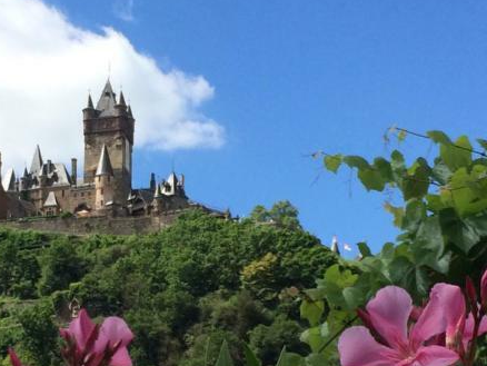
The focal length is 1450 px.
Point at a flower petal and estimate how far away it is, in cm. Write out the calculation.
Pixel: (390, 314)
Edges: (388, 286), (393, 346)
Size in the image = √((393 − 388)² + (346 − 286)²) = 60 px
Real size ≈ 3.1 cm
Distance from the camera = focal length × real size ÷ size in the image = 1450 × 3.1 ÷ 60 = 74.9 cm
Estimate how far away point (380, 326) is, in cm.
74.9
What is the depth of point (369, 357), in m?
0.756
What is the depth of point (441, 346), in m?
0.735
